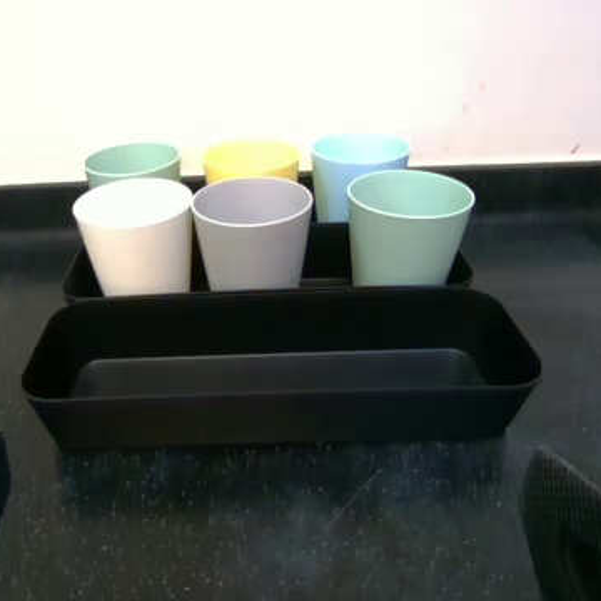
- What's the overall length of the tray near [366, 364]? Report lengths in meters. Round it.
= 0.27
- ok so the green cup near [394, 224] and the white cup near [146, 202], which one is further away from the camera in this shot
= white cup
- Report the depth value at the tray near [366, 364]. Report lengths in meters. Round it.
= 0.34
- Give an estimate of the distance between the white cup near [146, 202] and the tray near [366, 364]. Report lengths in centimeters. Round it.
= 19
